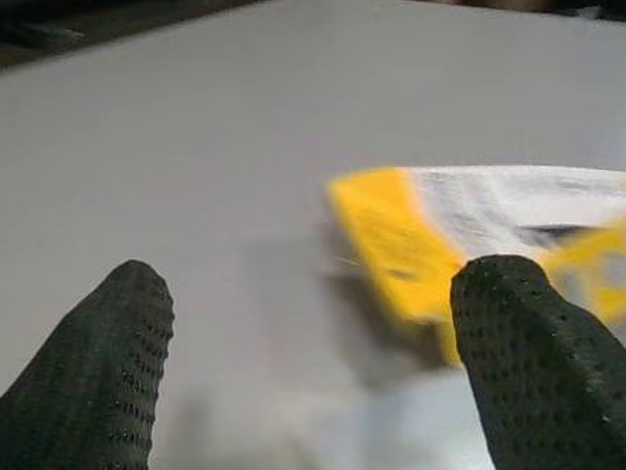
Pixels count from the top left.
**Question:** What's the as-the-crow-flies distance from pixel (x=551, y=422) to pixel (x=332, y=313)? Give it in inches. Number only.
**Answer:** 7.4

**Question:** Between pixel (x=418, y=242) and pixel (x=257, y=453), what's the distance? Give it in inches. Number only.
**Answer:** 4.3

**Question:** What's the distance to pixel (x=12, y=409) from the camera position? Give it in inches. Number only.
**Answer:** 2.5

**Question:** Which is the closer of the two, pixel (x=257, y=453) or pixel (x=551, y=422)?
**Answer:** pixel (x=551, y=422)

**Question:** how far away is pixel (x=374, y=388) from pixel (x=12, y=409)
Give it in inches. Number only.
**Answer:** 6.8

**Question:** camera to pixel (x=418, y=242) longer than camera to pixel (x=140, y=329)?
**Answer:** yes

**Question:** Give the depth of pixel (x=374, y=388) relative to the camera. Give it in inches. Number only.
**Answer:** 8.7

